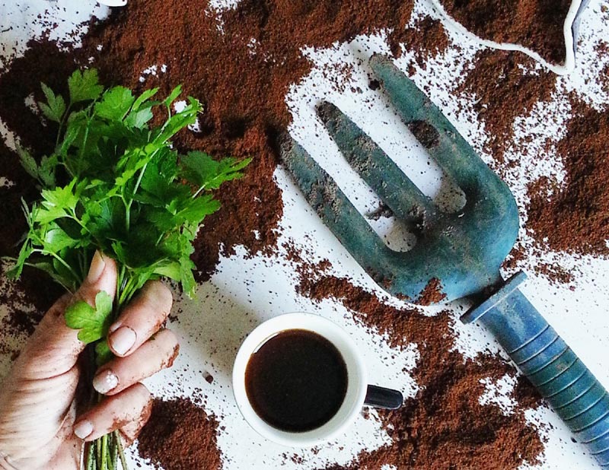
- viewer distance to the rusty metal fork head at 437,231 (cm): 49.4
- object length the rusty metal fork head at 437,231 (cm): 12.3
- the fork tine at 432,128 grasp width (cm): 1.7
